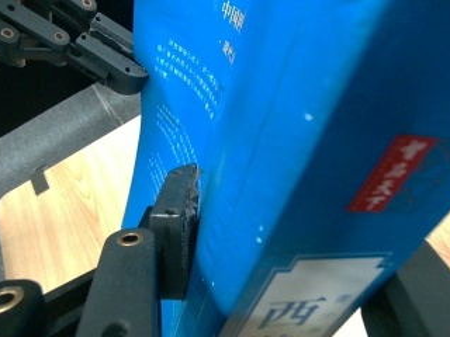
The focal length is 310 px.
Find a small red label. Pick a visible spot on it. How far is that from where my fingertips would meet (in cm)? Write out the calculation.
Where the fingertips would meet: at (244, 186), depth: about 11.2 cm
Small red label: at (409, 148), depth: about 4.1 cm
Ahead = object depth - fingertip depth = 4.1 - 11.2 = -7.1 cm
Right of the fingertips: about 1.7 cm
Down from the fingertips: about -0.9 cm
Distance = sqrt(ahead^2 + right^2 + down^2) = sqrt((-7.1)^2 + 1.7^2 + (-0.9)^2) = 7.4 cm
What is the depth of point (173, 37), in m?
0.143
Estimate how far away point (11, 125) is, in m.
1.309
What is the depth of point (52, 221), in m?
0.411
